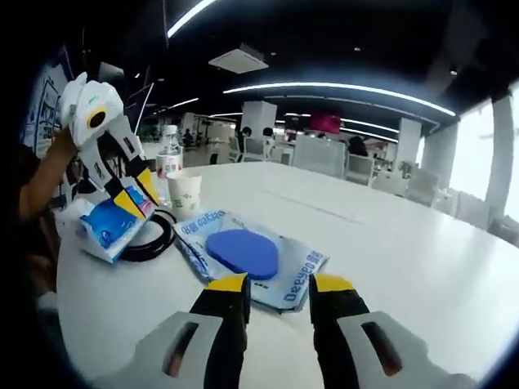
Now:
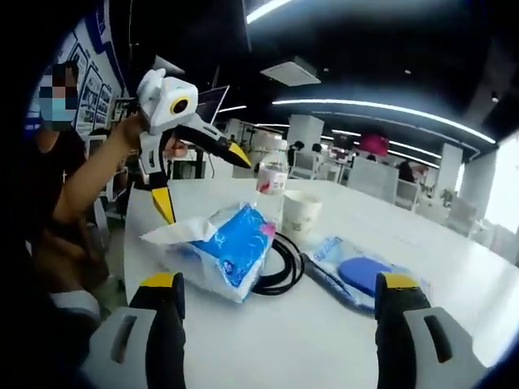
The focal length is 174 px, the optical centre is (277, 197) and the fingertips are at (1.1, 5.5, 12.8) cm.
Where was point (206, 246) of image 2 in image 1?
[88, 219]
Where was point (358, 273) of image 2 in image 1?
[222, 245]
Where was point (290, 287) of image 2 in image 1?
[158, 253]
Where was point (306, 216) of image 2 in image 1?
[184, 193]
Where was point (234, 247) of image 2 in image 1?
[109, 219]
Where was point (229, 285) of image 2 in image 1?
[100, 247]
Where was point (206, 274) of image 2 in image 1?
[89, 241]
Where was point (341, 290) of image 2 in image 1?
[195, 260]
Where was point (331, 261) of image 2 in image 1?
[202, 233]
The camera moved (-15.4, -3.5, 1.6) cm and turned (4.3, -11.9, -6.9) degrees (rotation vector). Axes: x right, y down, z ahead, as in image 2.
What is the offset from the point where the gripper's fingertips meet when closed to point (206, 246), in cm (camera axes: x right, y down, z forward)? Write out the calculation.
Same point in image 1: (88, 219)
Lens distortion: too large to triangulate
Depth ≈ 15.1 cm
Right of the camera ≈ -6.8 cm
Down from the camera ≈ 4.6 cm
From the fingertips = (right, down, depth) - fingertips = (-6.8, 4.6, 15.1) - (1.1, 5.5, 12.8) = (-7.9, -0.9, 2.3) cm
Between the fingers? no
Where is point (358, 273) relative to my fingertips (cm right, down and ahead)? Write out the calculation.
Same point in image 1: (222, 245)
Lens distortion: too large to triangulate
Depth ≈ 22.0 cm
Right of the camera ≈ 11.9 cm
Down from the camera ≈ 11.2 cm
From the fingertips = (right, down, depth) - fingertips = (11.9, 11.2, 22.0) - (1.1, 5.5, 12.8) = (10.8, 5.7, 9.2) cm
Between the fingers? no
